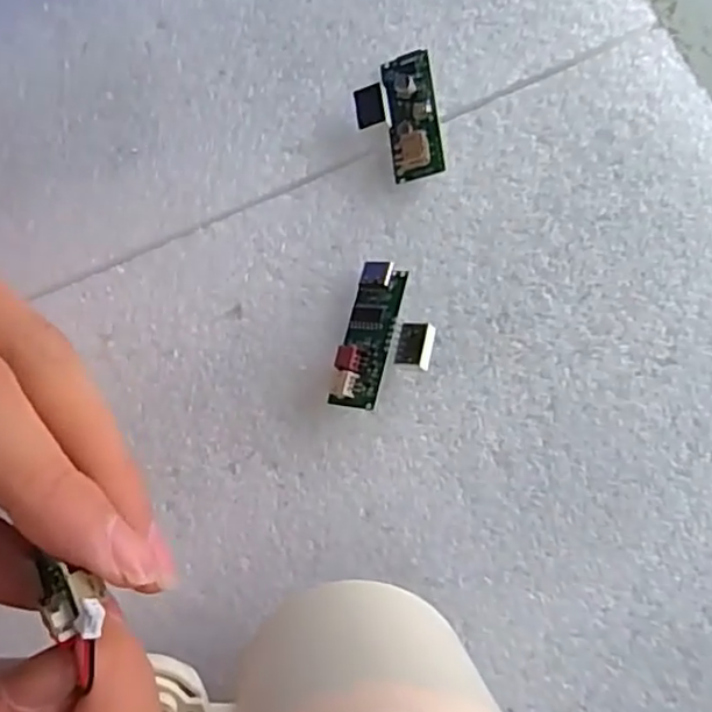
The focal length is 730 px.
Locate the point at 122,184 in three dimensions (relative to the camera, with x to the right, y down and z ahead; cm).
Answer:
(-6.6, -4.9, 20.0)

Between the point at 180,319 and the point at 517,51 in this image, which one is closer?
the point at 180,319

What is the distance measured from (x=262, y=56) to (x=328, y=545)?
140 mm

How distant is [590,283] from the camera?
8.25 inches

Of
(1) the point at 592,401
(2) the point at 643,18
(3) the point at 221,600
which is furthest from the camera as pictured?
(2) the point at 643,18

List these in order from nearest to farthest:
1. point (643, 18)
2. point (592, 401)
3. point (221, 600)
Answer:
point (221, 600), point (592, 401), point (643, 18)

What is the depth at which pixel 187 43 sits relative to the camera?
0.684 ft

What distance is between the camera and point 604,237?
0.696ft

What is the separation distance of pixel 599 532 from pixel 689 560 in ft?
0.08

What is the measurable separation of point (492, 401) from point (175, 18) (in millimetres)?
143

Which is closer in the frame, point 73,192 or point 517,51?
point 73,192

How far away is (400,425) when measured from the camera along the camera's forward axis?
7.66 inches

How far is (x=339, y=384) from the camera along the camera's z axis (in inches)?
7.33

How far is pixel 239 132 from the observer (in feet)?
0.68

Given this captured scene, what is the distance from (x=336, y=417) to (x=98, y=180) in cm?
9.4

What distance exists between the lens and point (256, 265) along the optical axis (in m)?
0.20

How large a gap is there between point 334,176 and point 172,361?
6.9 cm

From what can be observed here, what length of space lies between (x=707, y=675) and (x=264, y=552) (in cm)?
11.4

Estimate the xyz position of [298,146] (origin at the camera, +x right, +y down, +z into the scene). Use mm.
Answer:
(-17, -60, 206)

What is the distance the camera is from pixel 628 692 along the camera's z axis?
0.614 ft

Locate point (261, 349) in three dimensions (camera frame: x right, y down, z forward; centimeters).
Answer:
(-2.6, -0.2, 19.3)

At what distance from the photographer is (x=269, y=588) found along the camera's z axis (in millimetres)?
181

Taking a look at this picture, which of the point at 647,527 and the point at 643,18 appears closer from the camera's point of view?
the point at 647,527
